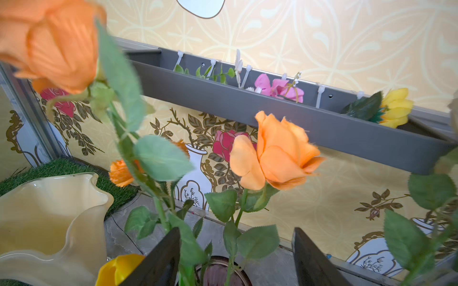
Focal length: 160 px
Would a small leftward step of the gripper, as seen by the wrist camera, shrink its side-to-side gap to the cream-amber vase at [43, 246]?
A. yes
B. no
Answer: A
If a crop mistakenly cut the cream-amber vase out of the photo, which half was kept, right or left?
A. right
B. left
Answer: A
